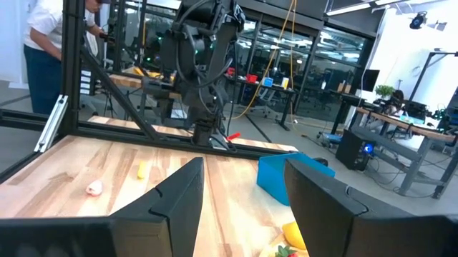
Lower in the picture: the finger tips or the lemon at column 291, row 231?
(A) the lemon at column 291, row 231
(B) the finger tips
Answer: A
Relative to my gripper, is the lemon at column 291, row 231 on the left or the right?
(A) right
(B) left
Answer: A
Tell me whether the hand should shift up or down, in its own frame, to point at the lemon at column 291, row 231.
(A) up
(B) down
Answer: B
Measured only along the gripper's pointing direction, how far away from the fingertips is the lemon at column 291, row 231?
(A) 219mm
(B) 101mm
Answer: A
